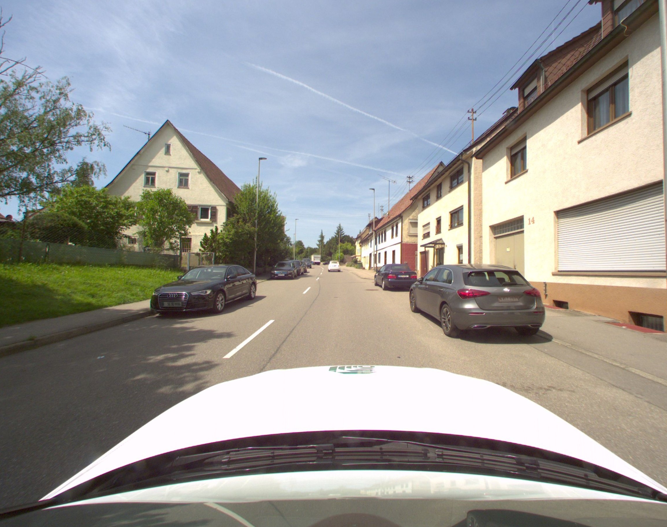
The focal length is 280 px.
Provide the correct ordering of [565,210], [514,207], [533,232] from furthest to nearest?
[514,207]
[533,232]
[565,210]

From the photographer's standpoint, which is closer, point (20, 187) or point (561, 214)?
point (561, 214)

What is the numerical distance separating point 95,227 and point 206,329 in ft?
50.0

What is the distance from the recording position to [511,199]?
10520 mm

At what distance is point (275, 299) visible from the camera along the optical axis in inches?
456

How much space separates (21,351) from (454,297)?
783cm

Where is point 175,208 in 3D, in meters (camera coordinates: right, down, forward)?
(-8.28, -2.89, 15.31)

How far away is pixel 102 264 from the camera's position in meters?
11.9

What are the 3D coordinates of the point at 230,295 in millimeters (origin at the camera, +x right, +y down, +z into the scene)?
(-3364, 1029, 9575)

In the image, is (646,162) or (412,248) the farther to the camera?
(412,248)

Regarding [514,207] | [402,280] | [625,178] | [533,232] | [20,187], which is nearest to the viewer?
[625,178]

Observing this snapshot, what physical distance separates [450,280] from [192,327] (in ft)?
19.5

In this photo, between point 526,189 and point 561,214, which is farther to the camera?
point 526,189

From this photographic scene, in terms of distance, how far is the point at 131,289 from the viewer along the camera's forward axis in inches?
427

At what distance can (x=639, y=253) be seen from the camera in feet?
19.2

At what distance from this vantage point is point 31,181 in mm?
17598

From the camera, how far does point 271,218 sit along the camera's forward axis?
2430 cm

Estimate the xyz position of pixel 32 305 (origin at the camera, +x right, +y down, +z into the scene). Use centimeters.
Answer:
(-761, 106, 762)

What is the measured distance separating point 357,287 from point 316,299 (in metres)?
4.88

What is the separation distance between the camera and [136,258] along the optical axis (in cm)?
1350

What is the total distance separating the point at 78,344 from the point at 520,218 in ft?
43.3

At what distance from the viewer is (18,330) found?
6102 mm

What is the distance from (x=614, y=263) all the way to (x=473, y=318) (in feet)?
15.1
